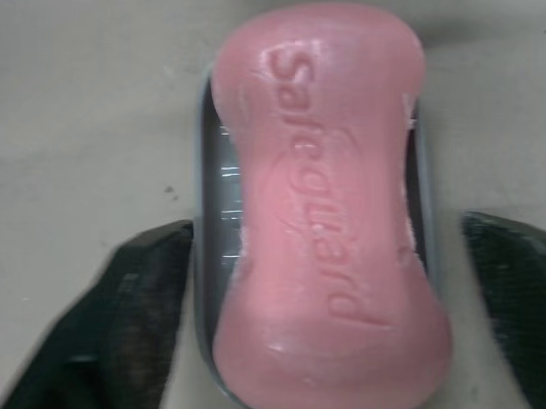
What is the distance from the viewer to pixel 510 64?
104 millimetres

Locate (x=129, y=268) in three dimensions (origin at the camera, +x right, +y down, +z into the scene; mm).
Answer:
(-25, 11, 72)

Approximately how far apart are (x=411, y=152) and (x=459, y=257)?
0.029 m

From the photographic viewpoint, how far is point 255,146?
0.080 m

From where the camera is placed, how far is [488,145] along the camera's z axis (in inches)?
3.96

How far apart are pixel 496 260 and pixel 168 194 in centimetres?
8.1

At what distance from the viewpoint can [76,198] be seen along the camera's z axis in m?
0.114

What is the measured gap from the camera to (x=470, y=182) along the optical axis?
0.099m

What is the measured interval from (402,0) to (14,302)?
5.36 inches

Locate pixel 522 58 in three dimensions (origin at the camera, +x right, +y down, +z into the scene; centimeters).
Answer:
(6.8, -4.0, 10.3)

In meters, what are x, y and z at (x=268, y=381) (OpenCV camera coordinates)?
(-0.001, 0.031, 0.071)

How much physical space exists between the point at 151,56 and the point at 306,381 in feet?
0.325

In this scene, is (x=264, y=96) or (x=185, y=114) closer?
(x=264, y=96)

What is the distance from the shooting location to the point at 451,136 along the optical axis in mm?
102

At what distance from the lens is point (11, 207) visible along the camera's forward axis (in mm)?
117

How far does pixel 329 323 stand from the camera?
71 mm

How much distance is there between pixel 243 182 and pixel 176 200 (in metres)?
0.032

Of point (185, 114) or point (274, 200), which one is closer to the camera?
point (274, 200)

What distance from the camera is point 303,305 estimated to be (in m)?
0.072

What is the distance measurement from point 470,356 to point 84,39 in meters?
0.137

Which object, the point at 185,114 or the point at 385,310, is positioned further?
the point at 185,114
